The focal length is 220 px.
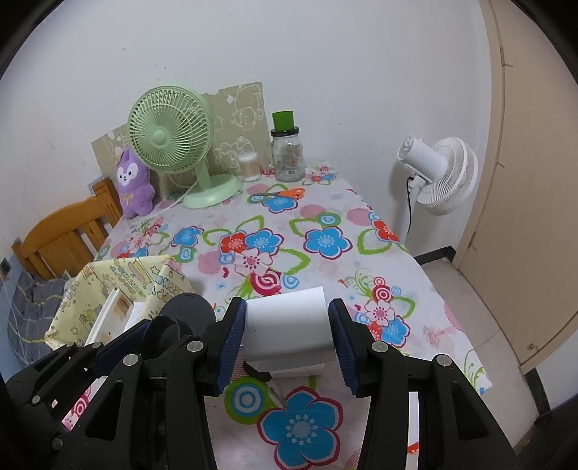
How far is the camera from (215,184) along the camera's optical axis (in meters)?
0.593

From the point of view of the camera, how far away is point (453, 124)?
2.089ft

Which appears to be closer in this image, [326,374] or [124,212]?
[326,374]

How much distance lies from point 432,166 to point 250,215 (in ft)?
1.879

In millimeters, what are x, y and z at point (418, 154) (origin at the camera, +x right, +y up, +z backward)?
(400, 284, -548)

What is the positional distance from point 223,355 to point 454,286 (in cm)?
142.7

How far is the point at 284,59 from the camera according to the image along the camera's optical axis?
46.9cm

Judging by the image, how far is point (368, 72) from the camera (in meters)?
0.514

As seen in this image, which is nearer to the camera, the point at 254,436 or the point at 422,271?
the point at 254,436

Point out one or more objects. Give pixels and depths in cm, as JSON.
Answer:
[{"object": "worktop", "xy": [325, 231], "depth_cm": 39.9}, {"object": "white plug-in charger block", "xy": [285, 318], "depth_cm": 10.5}]

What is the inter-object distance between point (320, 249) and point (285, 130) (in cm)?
32.5

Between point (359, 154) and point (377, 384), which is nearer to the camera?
point (377, 384)

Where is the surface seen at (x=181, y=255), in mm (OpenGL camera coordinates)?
(-204, -15, -399)

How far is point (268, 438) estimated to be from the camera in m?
0.162

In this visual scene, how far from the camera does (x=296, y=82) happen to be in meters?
0.524

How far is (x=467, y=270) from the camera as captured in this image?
1.024 m

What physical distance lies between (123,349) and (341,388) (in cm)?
20.4

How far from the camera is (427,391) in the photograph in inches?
2.25
